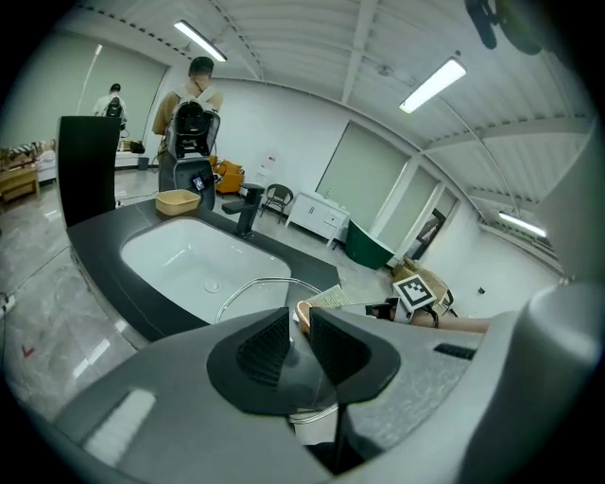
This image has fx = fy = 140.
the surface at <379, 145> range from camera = 2.583 m
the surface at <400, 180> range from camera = 2.708 m
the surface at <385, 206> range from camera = 2.964 m
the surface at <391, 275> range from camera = 3.030 m
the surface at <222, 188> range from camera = 2.638 m
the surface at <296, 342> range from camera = 0.242 m
